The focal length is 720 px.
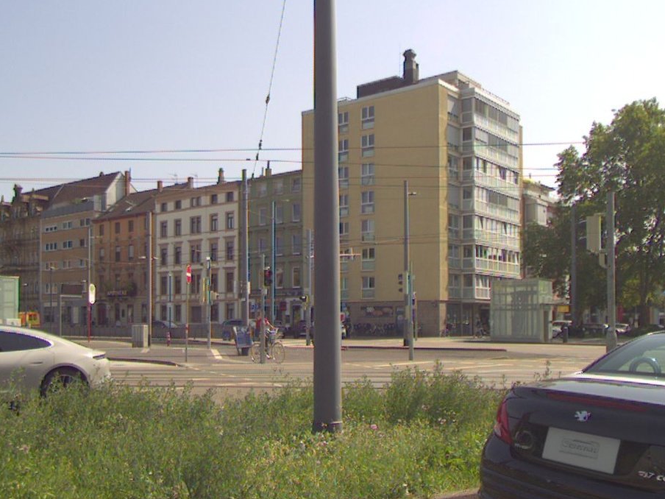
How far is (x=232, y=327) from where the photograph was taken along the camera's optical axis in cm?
3067

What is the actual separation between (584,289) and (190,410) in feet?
198

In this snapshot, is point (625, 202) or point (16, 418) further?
point (625, 202)

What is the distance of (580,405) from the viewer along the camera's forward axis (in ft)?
13.2

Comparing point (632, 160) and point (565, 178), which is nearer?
point (632, 160)

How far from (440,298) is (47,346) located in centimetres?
6038

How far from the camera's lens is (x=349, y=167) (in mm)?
74474

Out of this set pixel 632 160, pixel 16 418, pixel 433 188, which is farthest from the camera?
pixel 433 188

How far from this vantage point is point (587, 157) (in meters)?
71.4

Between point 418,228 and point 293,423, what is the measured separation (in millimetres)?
62553

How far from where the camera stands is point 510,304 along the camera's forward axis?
52.6 meters

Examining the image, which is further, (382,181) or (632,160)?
(382,181)

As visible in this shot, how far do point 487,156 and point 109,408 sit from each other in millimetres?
71565

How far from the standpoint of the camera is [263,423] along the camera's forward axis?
7534 millimetres

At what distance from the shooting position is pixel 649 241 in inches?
2583

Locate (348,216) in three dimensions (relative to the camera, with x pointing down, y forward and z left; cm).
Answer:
(-317, 7420, -143)

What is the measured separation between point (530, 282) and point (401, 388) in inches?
1765

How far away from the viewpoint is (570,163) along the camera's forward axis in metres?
73.8

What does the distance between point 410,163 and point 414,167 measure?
62 cm

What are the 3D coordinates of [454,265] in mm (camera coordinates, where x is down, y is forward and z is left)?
(1538, 72177, -11568)

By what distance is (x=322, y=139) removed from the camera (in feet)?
24.6

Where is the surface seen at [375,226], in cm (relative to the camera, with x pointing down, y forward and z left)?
(-215, 7232, -405)

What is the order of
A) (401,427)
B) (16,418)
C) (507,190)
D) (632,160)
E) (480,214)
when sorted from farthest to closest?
(507,190) > (480,214) > (632,160) > (401,427) > (16,418)
